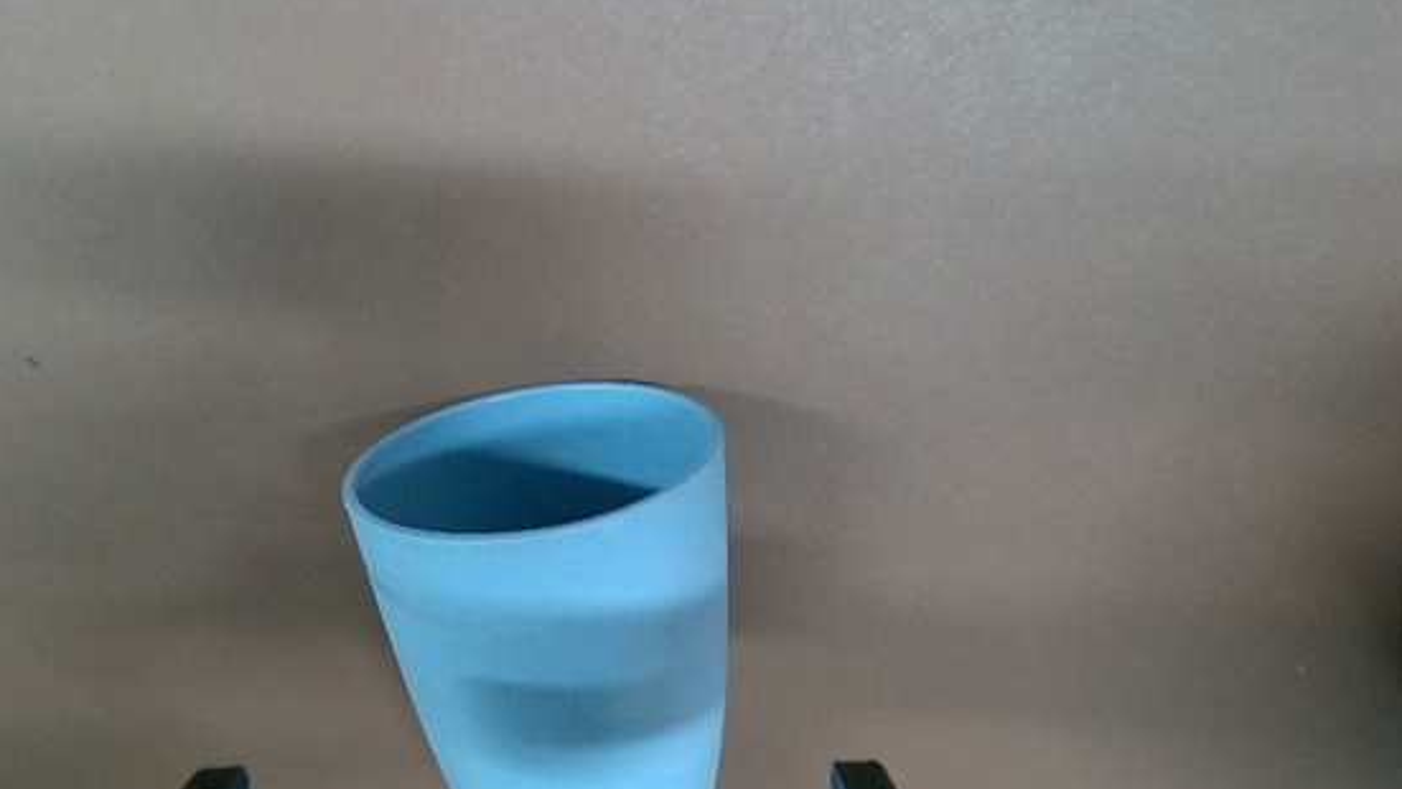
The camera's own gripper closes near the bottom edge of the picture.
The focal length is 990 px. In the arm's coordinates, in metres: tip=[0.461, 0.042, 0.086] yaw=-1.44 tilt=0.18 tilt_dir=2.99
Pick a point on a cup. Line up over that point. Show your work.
Cup: pixel (578, 713)
Where the gripper would land: (562, 677)
Gap right in the picture ~ 0.003 m
Gap up in the picture ~ -0.009 m
Picture right, in the arm's axes = (cos(yaw), sin(yaw)) = (cos(-1.44), sin(-1.44)) = (0.130, -0.991)
Picture up, in the arm's axes = (-sin(yaw), cos(yaw)) = (0.991, 0.130)
Move = gap right * picture right + gap up * picture up = 0.003 * (0.130, -0.991) + (-0.009) * (0.991, 0.130) = (-0.009, -0.004) m
Goal = tip + move = (0.461, 0.042) + (-0.009, -0.004) = (0.452, 0.038) m
Length of the move = sqrt((-0.009)**2 + (-0.004)**2) = 0.010 m
Already lined up (within 0.02 m)? 0.010 < 0.02, so yes
